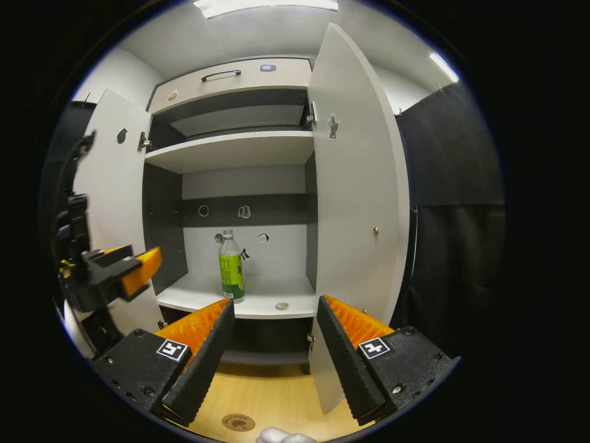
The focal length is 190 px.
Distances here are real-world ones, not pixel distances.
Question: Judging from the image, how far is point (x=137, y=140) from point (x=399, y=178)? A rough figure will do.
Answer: Approximately 54 cm

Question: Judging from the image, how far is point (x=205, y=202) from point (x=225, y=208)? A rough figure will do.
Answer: Approximately 8 cm

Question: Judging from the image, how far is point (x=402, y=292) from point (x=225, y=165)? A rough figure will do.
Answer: Approximately 129 cm

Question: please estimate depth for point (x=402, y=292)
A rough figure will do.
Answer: Approximately 100 cm

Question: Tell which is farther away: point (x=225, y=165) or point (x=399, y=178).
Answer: Point (x=225, y=165)

